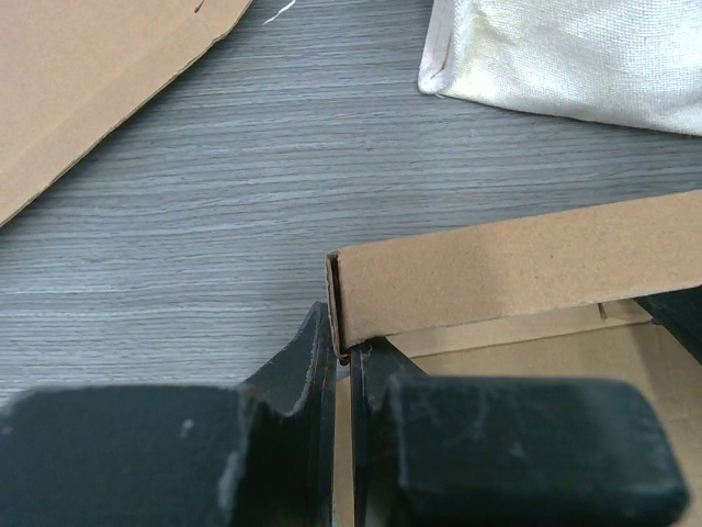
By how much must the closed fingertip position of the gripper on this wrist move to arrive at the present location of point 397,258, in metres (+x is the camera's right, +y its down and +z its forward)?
(0.014, -0.020, -0.047)

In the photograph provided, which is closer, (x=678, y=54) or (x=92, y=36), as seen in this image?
(x=678, y=54)

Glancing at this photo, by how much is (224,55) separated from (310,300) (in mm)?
128

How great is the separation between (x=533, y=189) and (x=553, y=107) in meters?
0.035

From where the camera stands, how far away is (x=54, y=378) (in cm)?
18.6

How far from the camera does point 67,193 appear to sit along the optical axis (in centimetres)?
20.0

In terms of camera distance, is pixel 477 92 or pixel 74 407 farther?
pixel 477 92

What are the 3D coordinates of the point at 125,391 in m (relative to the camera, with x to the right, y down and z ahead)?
(-0.018, 0.010, 0.034)

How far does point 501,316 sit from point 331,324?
4.0 centimetres

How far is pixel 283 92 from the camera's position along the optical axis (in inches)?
8.02

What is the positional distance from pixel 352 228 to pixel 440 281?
9.5 cm

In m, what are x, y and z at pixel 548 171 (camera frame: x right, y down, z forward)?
(0.088, -0.042, 0.191)

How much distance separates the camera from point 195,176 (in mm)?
199

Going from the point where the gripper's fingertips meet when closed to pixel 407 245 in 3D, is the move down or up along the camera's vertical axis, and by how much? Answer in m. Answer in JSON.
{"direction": "up", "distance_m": 0.023}

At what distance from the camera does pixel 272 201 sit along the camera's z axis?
19.5 cm

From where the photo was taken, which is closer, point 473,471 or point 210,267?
point 473,471

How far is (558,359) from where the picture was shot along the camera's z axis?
0.176 metres

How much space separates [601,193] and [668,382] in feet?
0.271

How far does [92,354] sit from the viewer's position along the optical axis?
187 millimetres

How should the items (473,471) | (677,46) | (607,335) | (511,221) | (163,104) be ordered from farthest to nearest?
(163,104) → (607,335) → (677,46) → (511,221) → (473,471)

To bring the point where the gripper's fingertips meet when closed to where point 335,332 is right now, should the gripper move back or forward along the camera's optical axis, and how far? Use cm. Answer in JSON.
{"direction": "back", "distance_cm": 4.6}

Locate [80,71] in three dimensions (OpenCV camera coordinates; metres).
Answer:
(-0.130, -0.093, 0.204)

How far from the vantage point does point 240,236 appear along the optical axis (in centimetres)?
19.3

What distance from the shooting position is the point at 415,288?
0.329ft

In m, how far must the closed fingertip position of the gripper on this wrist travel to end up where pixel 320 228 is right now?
0.056

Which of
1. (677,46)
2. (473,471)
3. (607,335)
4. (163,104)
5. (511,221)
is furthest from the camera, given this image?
(163,104)

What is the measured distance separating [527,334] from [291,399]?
134mm
